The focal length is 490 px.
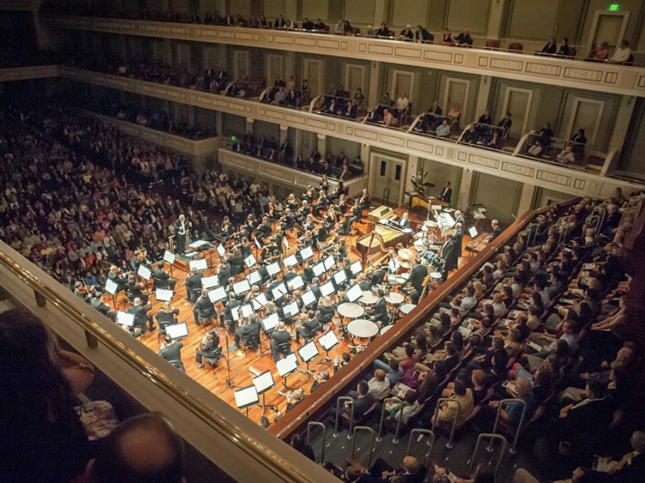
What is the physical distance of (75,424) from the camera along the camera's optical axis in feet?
6.48

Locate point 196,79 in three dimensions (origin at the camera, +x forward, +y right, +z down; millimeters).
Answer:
(20892, -5384, -6936)

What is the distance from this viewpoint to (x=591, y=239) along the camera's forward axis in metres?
8.80

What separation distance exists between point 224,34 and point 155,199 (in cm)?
723

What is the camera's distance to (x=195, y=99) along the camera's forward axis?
20360mm

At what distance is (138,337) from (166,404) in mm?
8765

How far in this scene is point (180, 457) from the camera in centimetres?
152

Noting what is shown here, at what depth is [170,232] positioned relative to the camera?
14327 mm

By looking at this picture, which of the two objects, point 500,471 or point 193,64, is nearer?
point 500,471

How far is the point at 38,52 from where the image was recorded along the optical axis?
25.2 metres

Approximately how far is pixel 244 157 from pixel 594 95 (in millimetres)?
12194

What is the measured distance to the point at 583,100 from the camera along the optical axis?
43.5 ft

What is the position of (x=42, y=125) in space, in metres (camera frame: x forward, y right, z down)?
(22.65, -12.96, -5.37)

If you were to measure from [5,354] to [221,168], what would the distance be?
20.3 metres

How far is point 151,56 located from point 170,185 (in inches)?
358

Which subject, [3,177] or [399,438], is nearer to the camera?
[399,438]

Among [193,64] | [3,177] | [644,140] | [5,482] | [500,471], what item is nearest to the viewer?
[5,482]

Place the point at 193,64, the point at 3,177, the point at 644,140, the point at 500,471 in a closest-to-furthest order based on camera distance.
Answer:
the point at 500,471
the point at 644,140
the point at 3,177
the point at 193,64

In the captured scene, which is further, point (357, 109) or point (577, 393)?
point (357, 109)

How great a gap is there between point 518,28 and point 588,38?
1.94 metres

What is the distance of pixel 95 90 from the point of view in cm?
2682

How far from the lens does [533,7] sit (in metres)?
13.6

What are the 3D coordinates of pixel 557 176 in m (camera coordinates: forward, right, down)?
(12.17, 5.86, -1.63)
